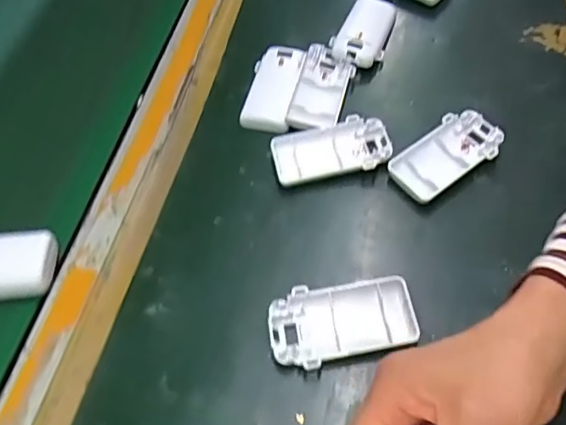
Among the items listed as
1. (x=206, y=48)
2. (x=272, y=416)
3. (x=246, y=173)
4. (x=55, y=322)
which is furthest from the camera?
(x=206, y=48)

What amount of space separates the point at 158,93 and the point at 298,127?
14.0cm

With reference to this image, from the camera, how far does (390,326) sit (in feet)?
1.245

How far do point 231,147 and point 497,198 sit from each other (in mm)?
222

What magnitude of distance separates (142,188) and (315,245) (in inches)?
5.90

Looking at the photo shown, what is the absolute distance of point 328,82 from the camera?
1.676 ft

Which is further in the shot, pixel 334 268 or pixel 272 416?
pixel 334 268

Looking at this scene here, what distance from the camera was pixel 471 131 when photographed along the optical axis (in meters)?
0.466

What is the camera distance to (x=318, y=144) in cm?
46.3

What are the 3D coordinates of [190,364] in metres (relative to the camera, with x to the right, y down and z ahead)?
(-0.059, 0.097, 0.390)

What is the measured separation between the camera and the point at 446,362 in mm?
261

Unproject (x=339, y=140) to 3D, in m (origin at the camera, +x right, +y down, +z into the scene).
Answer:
(0.048, -0.061, 0.468)

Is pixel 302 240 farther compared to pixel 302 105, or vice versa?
pixel 302 105

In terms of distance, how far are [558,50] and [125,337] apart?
1.500 feet

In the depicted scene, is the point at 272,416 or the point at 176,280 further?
the point at 176,280

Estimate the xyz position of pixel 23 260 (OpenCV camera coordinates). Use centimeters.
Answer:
(-18.6, 3.3, 42.8)

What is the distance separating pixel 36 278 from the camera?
42.6cm

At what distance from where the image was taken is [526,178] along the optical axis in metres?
0.435

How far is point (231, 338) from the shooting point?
0.398 m

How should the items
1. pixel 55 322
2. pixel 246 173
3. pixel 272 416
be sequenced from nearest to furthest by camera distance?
pixel 272 416 < pixel 55 322 < pixel 246 173

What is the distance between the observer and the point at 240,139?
19.36 inches

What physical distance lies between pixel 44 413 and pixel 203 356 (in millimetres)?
100

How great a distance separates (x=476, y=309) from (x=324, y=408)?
0.121 m
